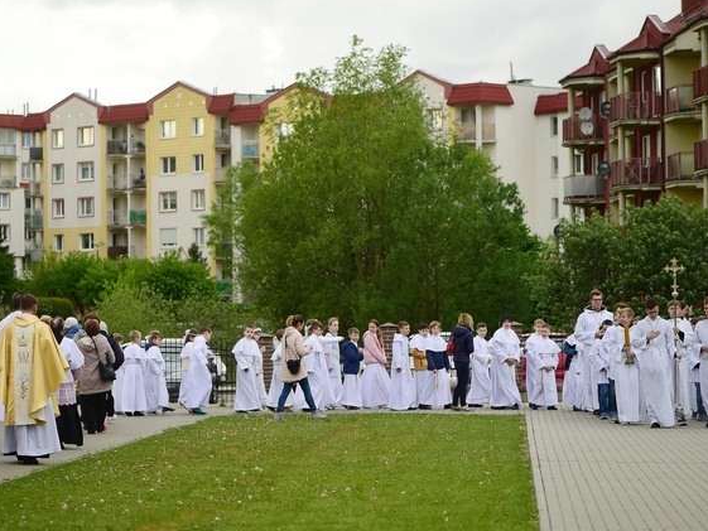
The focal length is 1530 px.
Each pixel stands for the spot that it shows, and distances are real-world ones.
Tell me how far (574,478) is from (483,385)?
16326 mm

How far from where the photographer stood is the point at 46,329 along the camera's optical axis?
1950 cm

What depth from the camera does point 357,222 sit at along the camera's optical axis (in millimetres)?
59069

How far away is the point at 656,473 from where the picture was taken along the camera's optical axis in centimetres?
1703

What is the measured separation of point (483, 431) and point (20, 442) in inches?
298

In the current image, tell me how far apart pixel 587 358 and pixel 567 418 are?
1.51 m

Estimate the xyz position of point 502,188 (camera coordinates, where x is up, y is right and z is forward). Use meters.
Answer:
(2.80, 5.42, 55.88)

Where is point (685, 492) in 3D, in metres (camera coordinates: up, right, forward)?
(-2.23, 3.26, 15.10)

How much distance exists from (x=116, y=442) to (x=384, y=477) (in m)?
7.81

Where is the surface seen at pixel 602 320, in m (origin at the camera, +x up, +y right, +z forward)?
(-1.04, 4.65, 28.78)

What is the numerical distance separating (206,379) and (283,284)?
93.1 ft

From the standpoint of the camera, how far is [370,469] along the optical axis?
1710 cm

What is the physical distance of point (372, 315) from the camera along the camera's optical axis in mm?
56075

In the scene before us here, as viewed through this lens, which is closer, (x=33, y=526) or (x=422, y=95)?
(x=33, y=526)

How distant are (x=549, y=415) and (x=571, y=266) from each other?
61.8 feet

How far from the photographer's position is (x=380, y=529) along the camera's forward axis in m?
12.2

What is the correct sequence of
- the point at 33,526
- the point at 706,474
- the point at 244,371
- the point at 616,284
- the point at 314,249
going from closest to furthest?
the point at 33,526 → the point at 706,474 → the point at 244,371 → the point at 616,284 → the point at 314,249

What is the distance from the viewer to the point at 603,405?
27.4 metres

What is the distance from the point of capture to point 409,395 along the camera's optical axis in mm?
33454

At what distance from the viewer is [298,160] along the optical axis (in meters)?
59.1

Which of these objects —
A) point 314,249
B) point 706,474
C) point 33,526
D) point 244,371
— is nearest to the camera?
point 33,526

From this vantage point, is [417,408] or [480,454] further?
[417,408]

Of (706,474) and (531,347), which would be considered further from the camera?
(531,347)
